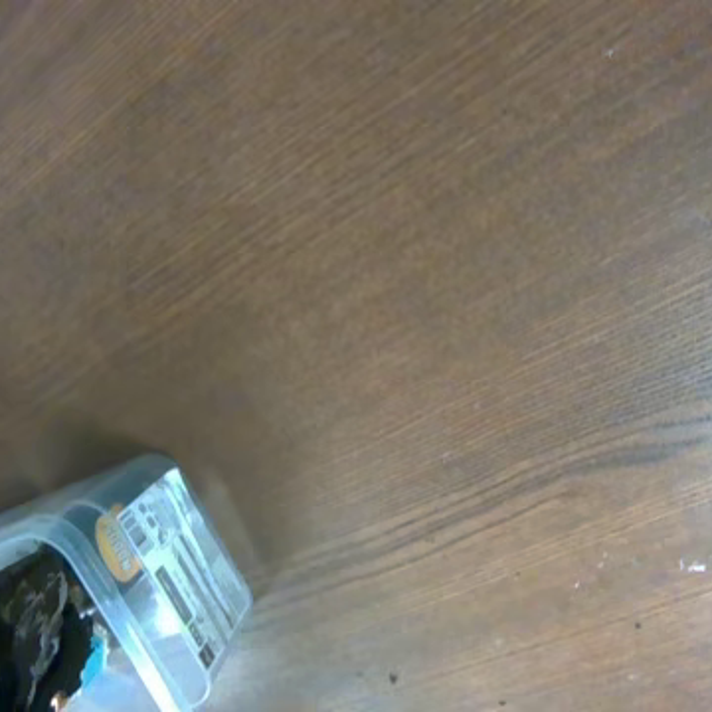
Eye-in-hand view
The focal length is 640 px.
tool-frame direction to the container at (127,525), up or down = down
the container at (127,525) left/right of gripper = left
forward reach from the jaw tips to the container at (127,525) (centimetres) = 16.2
